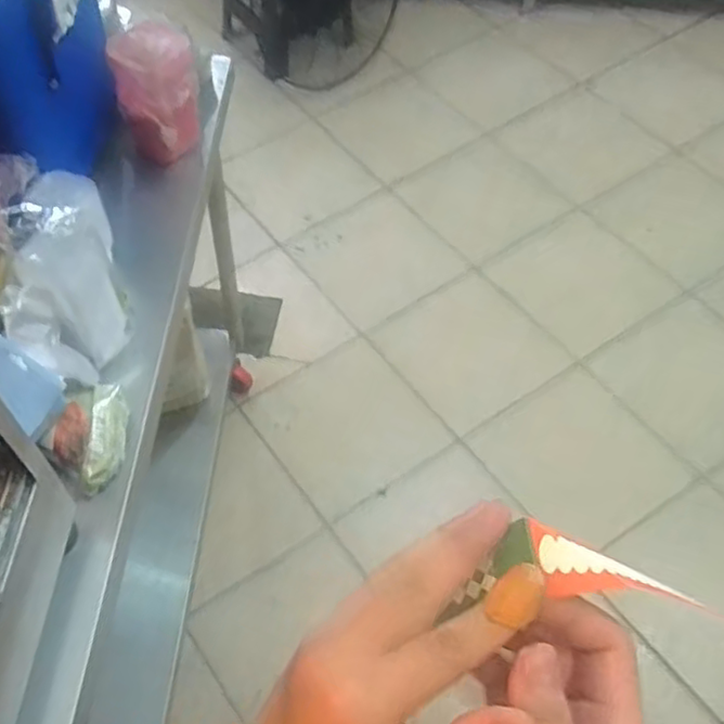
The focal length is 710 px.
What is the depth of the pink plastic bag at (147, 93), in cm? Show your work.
Edge pixels: (141, 20), (174, 164)
Actual span ≈ 21.5 cm
Span in pixels = √((174 - 141)² + (164 - 20)²) = 148 px
Depth = focal length × actual span / span in pixels = 710 × 21.5 / 148 = 103.1 cm
